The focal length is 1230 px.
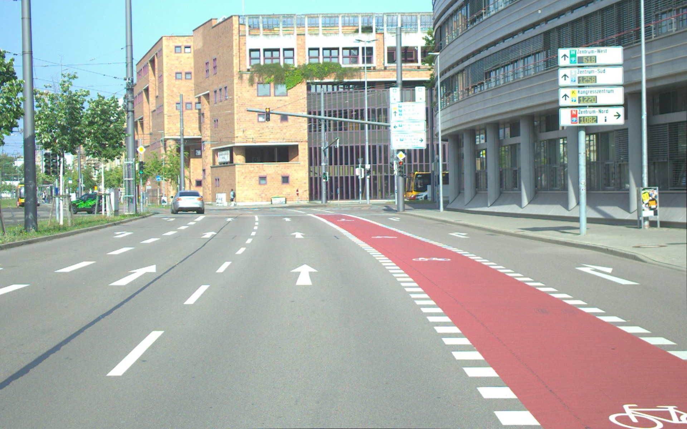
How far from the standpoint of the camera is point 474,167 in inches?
2523

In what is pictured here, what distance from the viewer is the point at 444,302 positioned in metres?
15.8

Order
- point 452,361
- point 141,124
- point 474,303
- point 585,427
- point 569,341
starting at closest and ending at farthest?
point 585,427
point 452,361
point 569,341
point 474,303
point 141,124

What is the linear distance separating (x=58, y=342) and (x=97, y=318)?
6.56 ft

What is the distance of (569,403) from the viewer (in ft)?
28.4

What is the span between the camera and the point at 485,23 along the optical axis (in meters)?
59.6

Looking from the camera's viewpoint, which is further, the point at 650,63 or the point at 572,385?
the point at 650,63

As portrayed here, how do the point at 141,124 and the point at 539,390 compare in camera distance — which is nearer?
the point at 539,390

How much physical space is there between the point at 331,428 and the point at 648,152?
3424 cm

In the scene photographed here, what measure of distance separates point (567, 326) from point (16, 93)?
24.1 m

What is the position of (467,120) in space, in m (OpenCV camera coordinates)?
(6.53, -4.63, 63.51)

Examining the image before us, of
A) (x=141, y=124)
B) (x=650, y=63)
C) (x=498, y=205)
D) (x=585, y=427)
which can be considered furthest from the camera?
(x=141, y=124)

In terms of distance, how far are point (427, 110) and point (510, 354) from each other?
66.3 metres

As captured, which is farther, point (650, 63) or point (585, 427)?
point (650, 63)

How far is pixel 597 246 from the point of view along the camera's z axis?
2913 centimetres

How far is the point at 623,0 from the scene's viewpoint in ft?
133

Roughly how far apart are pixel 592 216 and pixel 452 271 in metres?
24.8

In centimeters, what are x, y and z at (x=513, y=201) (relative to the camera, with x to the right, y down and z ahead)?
(787, -40, 5596)

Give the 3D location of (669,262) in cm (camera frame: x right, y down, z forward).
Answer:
(633, 101, 2361)

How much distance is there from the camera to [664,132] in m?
40.1

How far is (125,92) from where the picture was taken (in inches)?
2240

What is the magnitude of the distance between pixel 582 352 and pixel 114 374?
13.9 ft

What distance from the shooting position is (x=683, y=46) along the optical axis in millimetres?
36012
